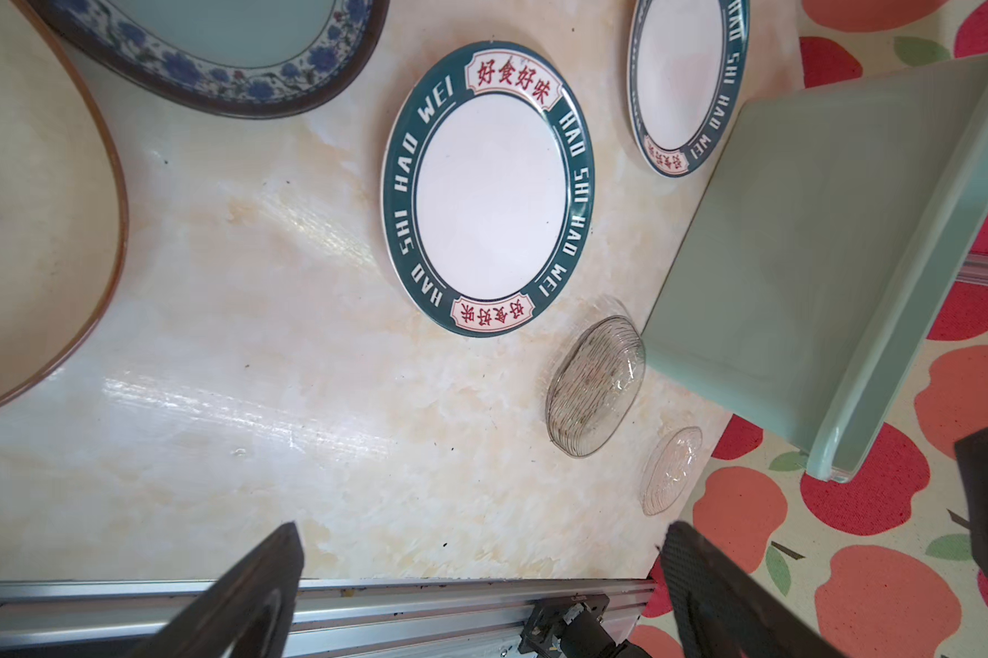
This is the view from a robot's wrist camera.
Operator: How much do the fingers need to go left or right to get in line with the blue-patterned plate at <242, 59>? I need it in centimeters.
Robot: 11 to the left
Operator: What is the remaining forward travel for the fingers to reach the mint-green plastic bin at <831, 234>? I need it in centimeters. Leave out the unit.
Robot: 26
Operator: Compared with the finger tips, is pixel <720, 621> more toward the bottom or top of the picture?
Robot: Bottom
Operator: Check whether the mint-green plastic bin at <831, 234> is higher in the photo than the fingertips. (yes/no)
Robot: Yes
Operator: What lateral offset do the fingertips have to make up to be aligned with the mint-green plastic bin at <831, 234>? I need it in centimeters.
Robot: 31 to the right
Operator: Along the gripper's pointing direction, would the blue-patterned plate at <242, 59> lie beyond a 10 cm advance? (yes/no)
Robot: Yes
